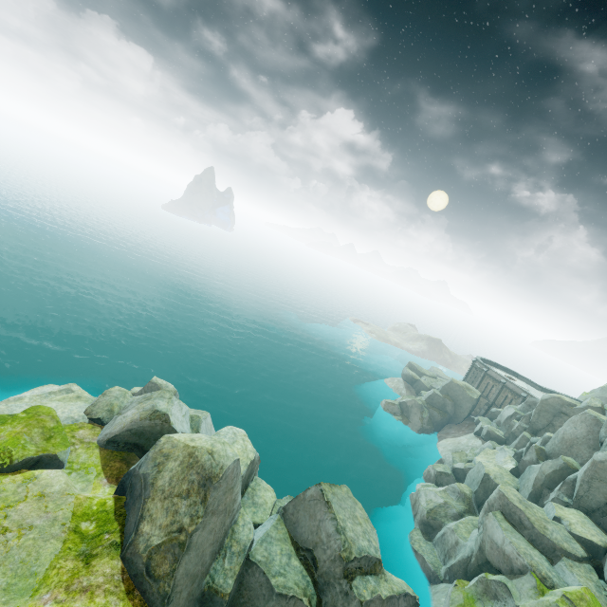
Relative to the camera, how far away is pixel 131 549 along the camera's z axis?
1055 cm

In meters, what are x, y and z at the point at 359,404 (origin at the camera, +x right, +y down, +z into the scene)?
(10.41, 18.63, 55.97)

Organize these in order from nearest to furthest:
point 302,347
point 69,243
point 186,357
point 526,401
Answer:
point 526,401 < point 186,357 < point 302,347 < point 69,243

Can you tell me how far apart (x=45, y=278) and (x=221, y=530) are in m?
70.2

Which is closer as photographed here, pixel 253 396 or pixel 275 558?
pixel 275 558

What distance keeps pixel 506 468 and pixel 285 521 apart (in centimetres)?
2796

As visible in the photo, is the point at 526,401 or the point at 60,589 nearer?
the point at 60,589

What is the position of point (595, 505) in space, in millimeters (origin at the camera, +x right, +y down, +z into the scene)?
(20735, 14329, 21578)

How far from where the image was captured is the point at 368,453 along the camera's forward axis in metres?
44.4

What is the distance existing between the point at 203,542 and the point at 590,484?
27.0 meters

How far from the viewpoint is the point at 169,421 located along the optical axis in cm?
1623

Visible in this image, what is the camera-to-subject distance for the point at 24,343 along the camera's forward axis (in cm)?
3816

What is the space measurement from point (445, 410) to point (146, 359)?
148 ft

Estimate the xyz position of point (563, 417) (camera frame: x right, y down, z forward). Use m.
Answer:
(28.33, 12.44, 33.03)

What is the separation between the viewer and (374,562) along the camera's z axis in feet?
44.4

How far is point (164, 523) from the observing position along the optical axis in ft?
36.6

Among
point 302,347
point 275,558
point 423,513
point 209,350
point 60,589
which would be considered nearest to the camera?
point 60,589

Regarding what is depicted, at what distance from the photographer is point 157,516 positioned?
37.0ft

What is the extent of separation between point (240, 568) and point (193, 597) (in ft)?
6.19

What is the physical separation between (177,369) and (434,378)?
150 ft

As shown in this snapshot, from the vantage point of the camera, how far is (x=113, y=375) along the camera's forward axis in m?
36.4

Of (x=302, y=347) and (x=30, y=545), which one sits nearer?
(x=30, y=545)

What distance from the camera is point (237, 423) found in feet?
149
